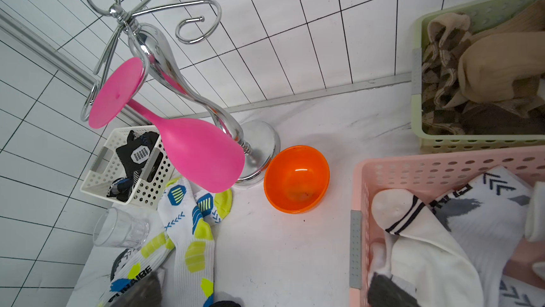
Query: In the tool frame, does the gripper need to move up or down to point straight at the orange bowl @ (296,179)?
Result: down
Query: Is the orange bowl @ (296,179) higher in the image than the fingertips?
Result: yes
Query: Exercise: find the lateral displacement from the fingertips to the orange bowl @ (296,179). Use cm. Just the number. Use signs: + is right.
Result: 5.7
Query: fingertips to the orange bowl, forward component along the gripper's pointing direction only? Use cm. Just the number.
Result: 27.3
